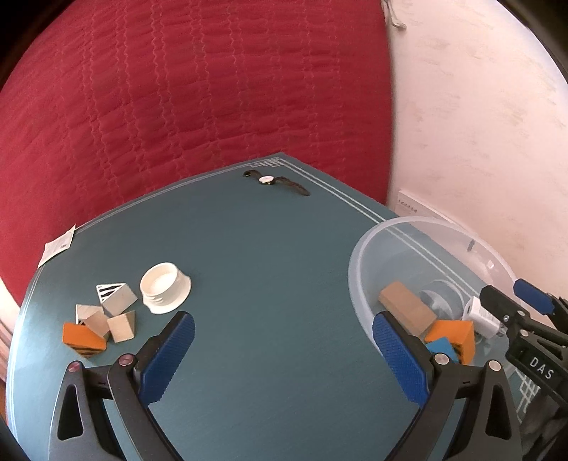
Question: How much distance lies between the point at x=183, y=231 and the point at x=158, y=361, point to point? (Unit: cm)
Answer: 29.3 centimeters

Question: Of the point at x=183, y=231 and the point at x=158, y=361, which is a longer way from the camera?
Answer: The point at x=183, y=231

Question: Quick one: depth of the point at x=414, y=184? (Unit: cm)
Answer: 75.9 centimeters

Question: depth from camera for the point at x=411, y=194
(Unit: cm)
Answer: 79.1 centimeters

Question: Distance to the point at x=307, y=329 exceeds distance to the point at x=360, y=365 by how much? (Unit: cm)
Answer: 3.3 centimeters

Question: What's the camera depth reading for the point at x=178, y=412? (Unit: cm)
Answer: 12.7 centimeters

